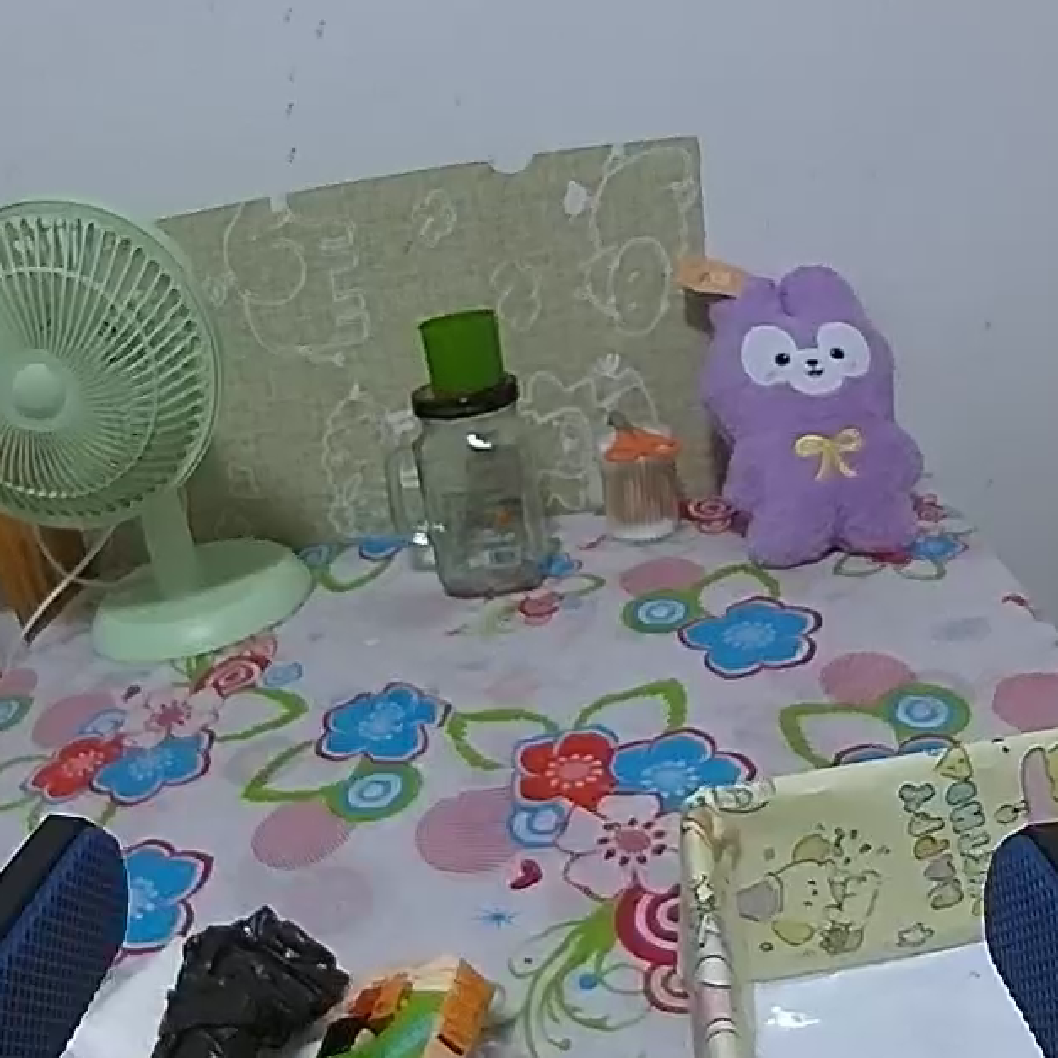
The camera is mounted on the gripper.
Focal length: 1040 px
Q1. In terms of width, is the purple plush smaller than 5.9 centimeters? Write 1 for yes and 0 for no.
A1. 0

Q2. Which way, right or left, should the purple plush be shifted to be centred horizontally in the image?
A2. left

